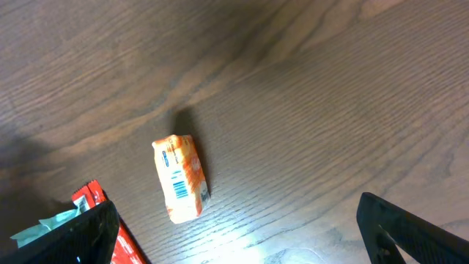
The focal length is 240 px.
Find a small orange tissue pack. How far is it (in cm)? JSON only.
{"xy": [181, 176], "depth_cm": 20.5}
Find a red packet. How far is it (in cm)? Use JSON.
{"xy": [89, 196], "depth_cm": 26.6}
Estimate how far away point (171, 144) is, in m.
0.206
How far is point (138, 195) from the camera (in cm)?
26.2
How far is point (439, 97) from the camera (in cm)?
23.8
